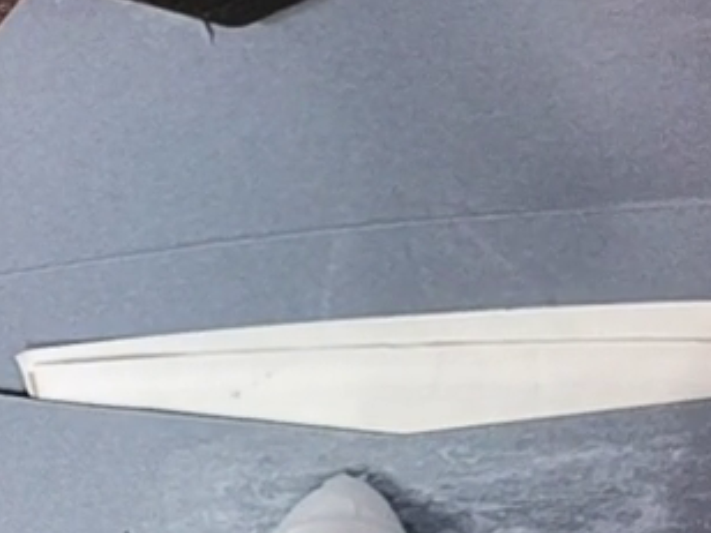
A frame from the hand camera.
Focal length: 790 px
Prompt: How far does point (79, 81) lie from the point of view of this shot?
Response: 11 cm

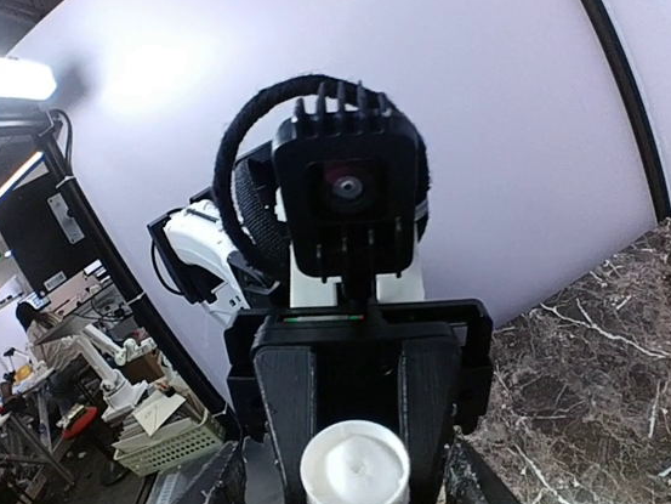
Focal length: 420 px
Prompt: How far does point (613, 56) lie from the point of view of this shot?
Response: 61 cm

